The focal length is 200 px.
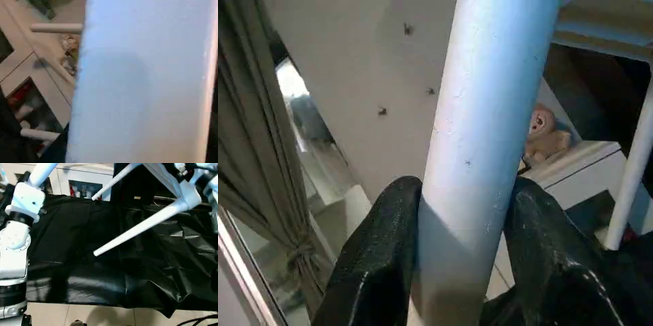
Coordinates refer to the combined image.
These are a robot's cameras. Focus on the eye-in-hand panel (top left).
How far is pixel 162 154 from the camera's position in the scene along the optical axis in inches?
2.38

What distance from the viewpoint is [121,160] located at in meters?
0.063

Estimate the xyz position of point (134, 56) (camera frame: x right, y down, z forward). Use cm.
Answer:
(0.8, -0.8, 6.4)

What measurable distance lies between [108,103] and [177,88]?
0.074 ft

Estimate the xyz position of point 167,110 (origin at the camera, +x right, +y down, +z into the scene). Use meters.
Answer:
(0.019, 0.009, 0.062)

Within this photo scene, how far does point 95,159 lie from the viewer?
0.208 feet

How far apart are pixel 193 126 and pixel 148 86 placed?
20mm

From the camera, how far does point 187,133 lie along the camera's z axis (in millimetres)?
60

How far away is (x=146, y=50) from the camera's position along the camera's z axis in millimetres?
64

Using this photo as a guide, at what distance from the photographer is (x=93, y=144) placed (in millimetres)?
64

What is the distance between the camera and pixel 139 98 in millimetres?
63

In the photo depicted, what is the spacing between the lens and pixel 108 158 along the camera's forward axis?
63 mm
